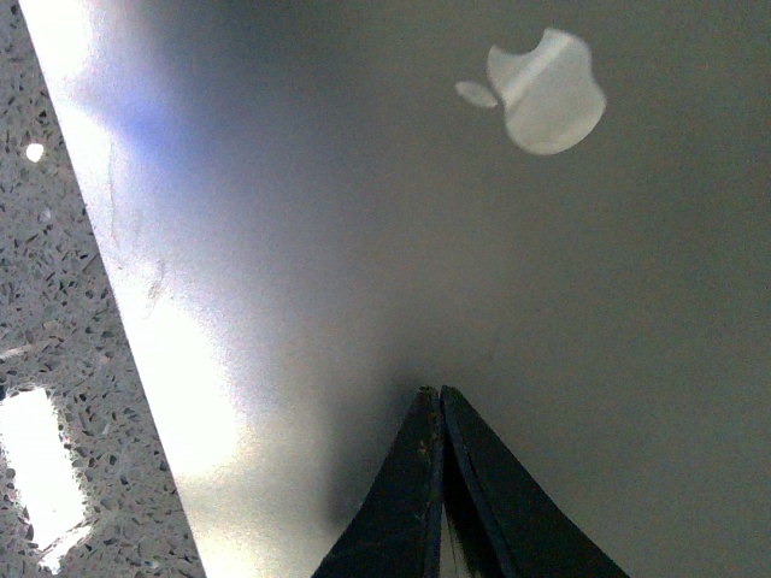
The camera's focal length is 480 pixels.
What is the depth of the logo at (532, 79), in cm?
11.2
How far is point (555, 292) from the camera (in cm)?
10.9
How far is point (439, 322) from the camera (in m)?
0.104
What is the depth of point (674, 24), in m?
0.115
